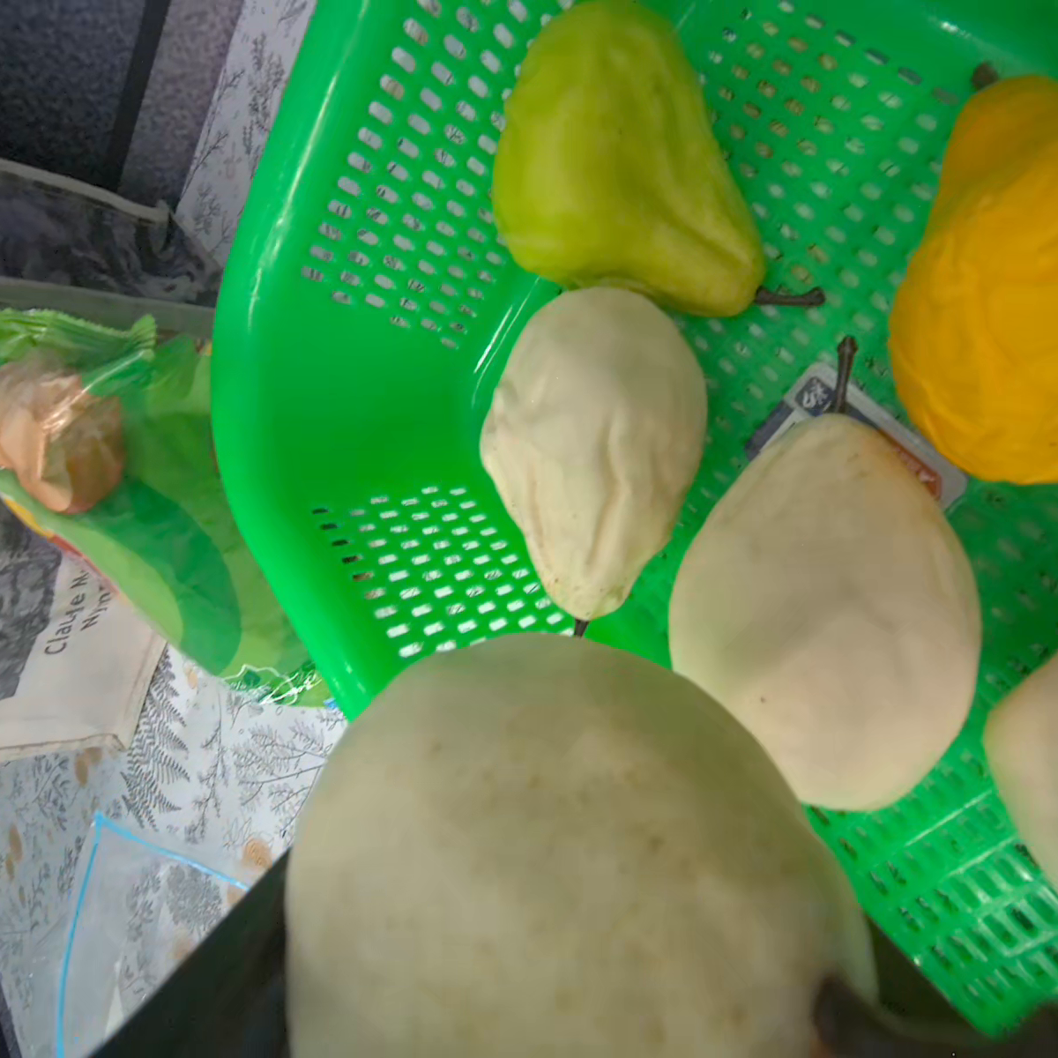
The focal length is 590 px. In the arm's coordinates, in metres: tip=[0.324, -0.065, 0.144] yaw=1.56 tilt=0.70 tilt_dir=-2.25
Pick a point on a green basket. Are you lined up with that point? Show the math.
Green basket: at (376, 299)
Going straight down, the gripper lands at: (538, 871)
Gap right in the picture ≈ -0.119 m
Gap up in the picture ≈ 0.124 m
Picture right, in the arm's axes = (cos(yaw), sin(yaw)) = (cos(1.56), sin(1.56)) = (0.011, 1.000)
Picture up, in the arm's axes = (-sin(yaw), cos(yaw)) = (-1.000, 0.011)
Move = gap right × picture right + gap up × picture up = -0.119 × (0.011, 1.000) + 0.124 × (-1.000, 0.011) = (-0.125, -0.118) m
New position = tip + move = (0.324, -0.065) + (-0.125, -0.118) = (0.199, -0.183) m
Distance to move = √((-0.125)² + (-0.118)²) = 0.172 m
Lined up (within 0.02 m)? 0.172 ≥ 0.02, so no
